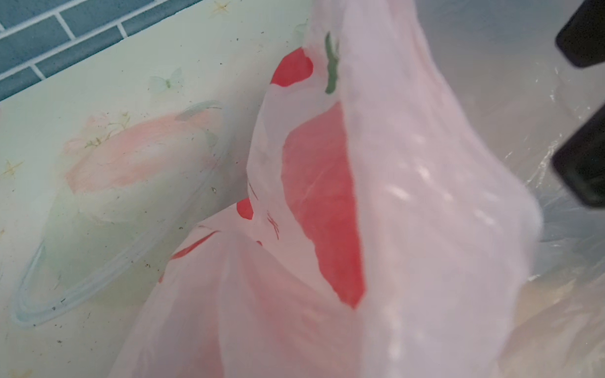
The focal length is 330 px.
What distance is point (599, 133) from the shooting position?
0.073 metres

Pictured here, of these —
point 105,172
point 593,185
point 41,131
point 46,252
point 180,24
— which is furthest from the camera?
point 180,24

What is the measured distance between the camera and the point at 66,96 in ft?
1.307

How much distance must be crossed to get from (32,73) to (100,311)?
0.349 meters

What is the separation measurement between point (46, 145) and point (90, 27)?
178 millimetres

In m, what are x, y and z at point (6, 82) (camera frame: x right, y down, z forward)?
(-0.387, -0.130, 0.418)

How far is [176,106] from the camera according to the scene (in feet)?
1.245

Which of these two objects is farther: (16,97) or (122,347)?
(16,97)

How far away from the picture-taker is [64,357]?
254 millimetres

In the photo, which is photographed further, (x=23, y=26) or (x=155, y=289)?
(x=23, y=26)

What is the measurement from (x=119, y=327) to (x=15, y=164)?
22.9 centimetres

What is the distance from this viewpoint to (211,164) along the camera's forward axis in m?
0.338

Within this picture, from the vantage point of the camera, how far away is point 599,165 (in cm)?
7.4

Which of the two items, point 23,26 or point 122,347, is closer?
point 122,347

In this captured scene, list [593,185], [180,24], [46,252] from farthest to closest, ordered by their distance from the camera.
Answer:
1. [180,24]
2. [46,252]
3. [593,185]

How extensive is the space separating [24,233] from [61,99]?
16.9cm

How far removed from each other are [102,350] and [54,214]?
0.144 meters

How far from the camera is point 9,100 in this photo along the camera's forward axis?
0.400m

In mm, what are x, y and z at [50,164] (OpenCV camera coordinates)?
(-276, -25, 349)

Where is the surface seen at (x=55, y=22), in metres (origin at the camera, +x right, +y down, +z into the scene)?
(-0.316, -0.199, 0.415)

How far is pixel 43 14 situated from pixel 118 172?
235 millimetres

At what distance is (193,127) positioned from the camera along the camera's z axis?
362mm

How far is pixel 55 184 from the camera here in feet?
1.099
